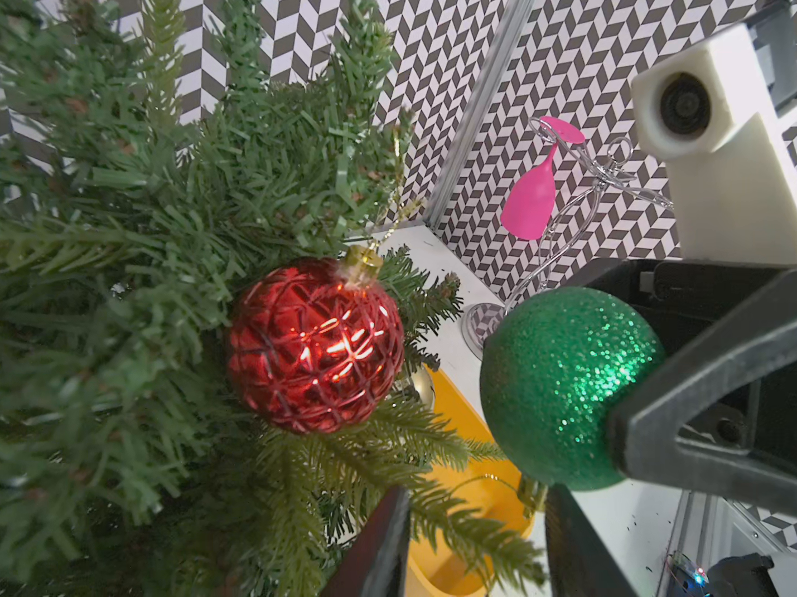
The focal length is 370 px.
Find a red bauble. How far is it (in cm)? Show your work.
Pixel: (314, 338)
Edges: (229, 344), (402, 348)
Apparent size = sqrt((402 - 229)^2 + (348 - 344)^2) = 173 px
Physical size ≈ 5.0 cm
Distance from the camera = focal length * physical size / apparent size = 370 * 5.0 / 173 = 10.7 cm
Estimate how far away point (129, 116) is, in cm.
11.2
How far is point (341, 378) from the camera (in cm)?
10.8
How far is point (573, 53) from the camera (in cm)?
63.9
